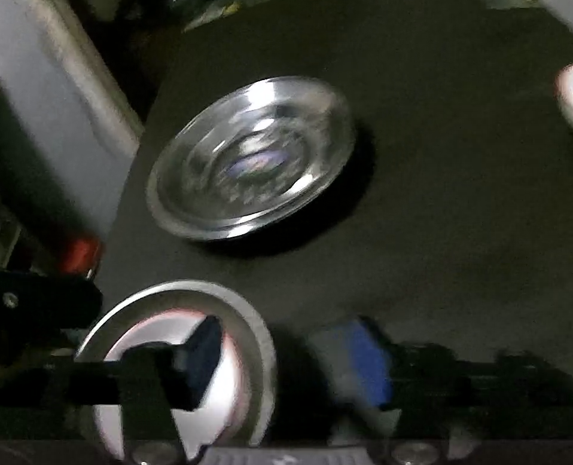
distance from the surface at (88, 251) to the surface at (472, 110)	1.224 metres
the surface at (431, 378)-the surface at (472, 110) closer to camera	the surface at (431, 378)
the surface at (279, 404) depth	0.241 metres
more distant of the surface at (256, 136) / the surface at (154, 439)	the surface at (256, 136)
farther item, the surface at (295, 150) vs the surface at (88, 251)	the surface at (88, 251)
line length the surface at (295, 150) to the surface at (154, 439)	0.312 metres
